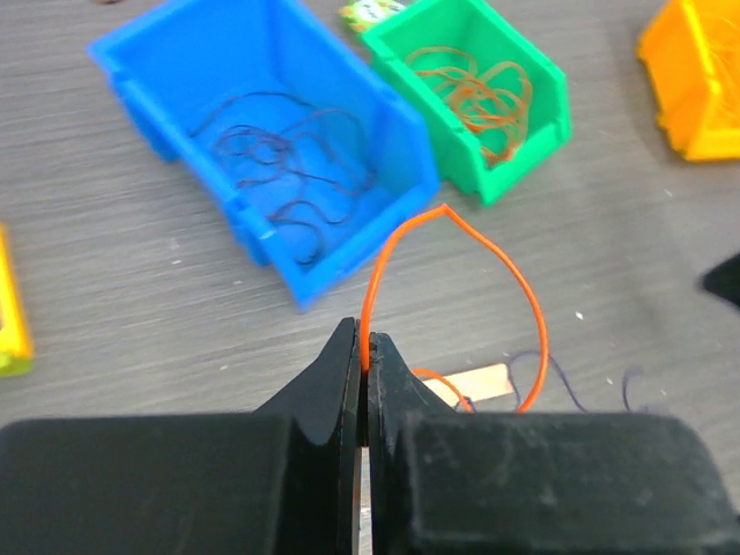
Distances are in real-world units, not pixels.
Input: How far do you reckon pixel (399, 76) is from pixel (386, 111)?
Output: Approximately 0.065 m.
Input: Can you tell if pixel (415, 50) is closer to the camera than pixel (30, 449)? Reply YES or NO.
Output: NO.
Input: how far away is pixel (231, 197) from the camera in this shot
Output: Approximately 0.336 m.
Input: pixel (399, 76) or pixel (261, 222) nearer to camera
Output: Pixel (261, 222).
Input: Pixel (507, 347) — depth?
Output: Approximately 0.435 m.
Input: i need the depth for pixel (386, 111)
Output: Approximately 0.380 m.
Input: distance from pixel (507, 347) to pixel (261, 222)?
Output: Approximately 0.238 m.
